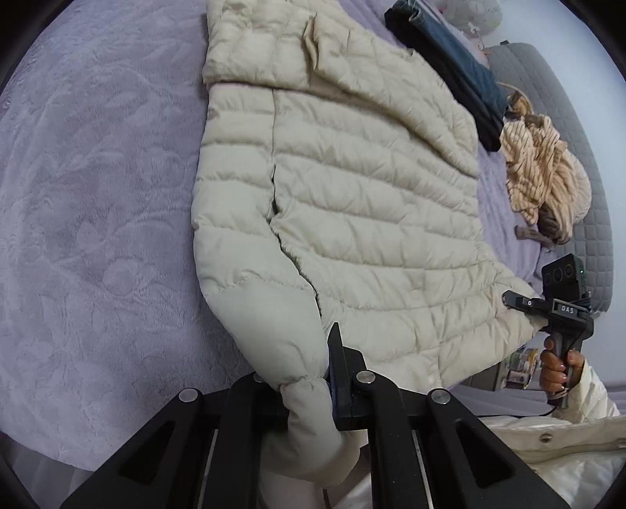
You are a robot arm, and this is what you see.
Guess how far the spot at [408, 403] is from the lens. I need it in millimetres. Answer in JSON.
Answer:
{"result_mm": 67}
What's the camera depth reading for the spot at [404, 401] in millimetres? Answer in JSON.
Answer:
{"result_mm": 68}
The spot at [173, 264] is how far from the camera in millimetres? Answer in JSON.
Answer:
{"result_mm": 132}
